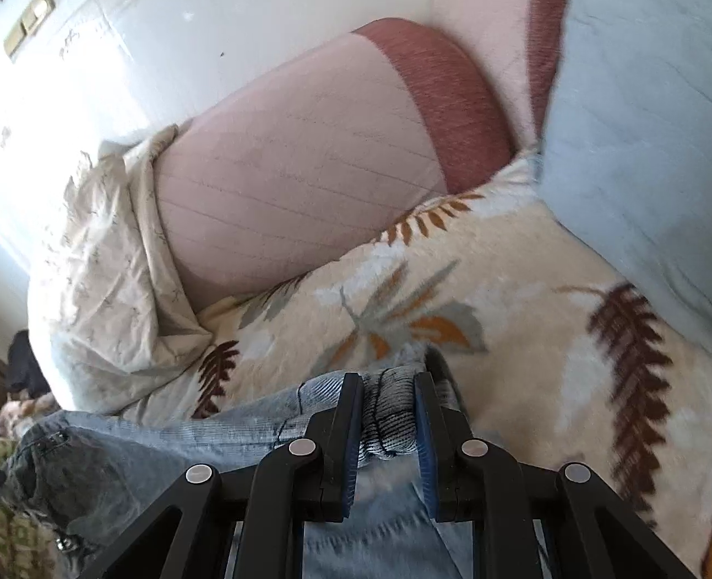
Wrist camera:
How far is the padded headboard seen at (298,170) to point (302,174)?

6 mm.

What is the distance between the camera and the padded headboard seen at (298,170)?
a: 1369 mm b: 2697 mm c: 353 mm d: 695 mm

c

Let me know the depth of point (276,221).
a: 172 mm b: 374 mm

b

Say the depth of point (400,468).
a: 207 mm b: 542 mm c: 335 mm d: 877 mm

a

